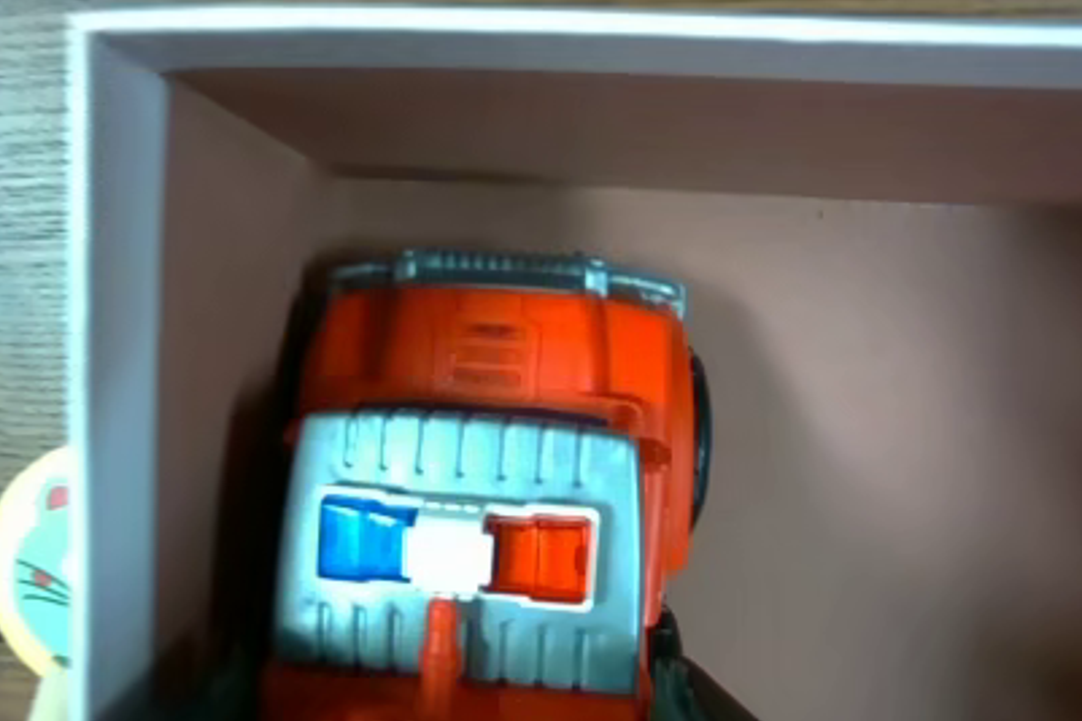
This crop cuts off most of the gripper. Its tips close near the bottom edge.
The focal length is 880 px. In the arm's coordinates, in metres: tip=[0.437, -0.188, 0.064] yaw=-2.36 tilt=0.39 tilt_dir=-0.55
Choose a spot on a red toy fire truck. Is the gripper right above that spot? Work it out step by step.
Red toy fire truck: at (470, 549)
Going straight down, the gripper lands at: (449, 698)
Error right in the image ≈ 0.002 m
Error up in the image ≈ 0.018 m
Image right, in the arm's axes = (cos(yaw), sin(yaw)) = (cos(-2.36), sin(-2.36)) = (-0.710, -0.704)
Image up, in the arm's axes = (-sin(yaw), cos(yaw)) = (0.704, -0.710)
Move = error right × image right + error up × image up = 0.002 × (-0.710, -0.704) + 0.018 × (0.704, -0.710) = (0.011, -0.014) m
Goal = tip + move = (0.437, -0.188) + (0.011, -0.014) = (0.448, -0.202) m
Distance to move = √(0.011² + (-0.014)²) = 0.018 m
Lined up (within 0.02 m)? 0.018 < 0.02, so yes
